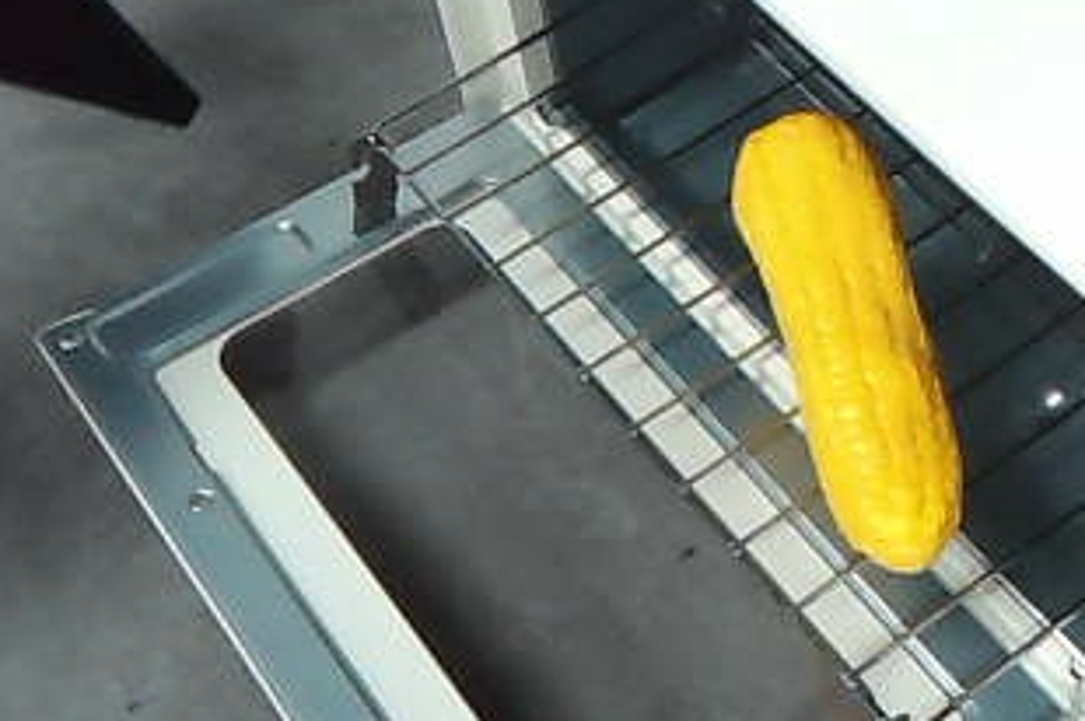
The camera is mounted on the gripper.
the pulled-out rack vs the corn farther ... The pulled-out rack.
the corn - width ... 35 millimetres.
